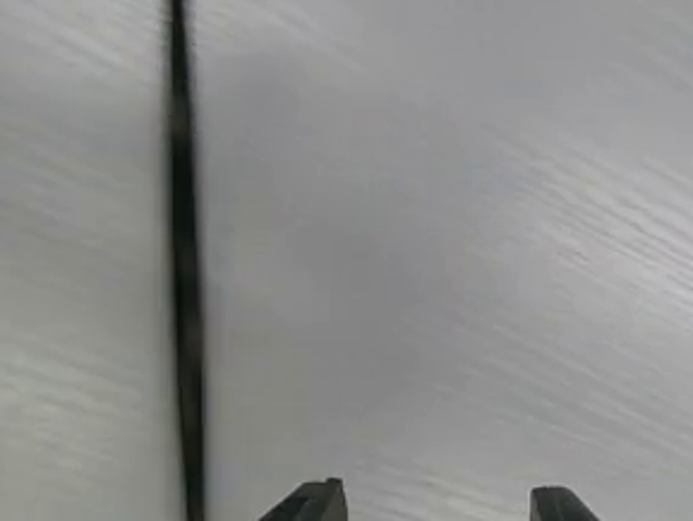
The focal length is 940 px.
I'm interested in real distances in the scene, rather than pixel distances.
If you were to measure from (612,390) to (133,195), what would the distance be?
135mm

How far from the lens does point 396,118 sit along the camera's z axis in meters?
0.24

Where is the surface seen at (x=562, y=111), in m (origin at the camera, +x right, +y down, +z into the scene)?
(0.055, -0.037, 0.240)

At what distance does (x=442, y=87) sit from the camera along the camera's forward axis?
23.7 cm

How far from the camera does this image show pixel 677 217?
24.8 centimetres

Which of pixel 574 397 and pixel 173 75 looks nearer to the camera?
pixel 173 75

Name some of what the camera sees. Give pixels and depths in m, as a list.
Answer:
- thin handle [185,243]: 0.236 m

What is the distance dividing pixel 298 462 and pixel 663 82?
0.449 ft

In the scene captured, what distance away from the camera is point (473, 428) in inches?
9.91

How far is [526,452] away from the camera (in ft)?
0.83

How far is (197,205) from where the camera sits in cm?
23.5

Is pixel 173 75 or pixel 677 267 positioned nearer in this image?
pixel 173 75

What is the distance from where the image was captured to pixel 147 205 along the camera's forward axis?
9.21 inches

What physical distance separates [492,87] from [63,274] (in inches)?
4.45

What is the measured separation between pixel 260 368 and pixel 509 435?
2.77 inches

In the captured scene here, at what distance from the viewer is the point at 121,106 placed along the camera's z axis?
230 mm

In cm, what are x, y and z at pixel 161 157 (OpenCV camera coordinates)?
(-4.2, -2.3, 23.3)
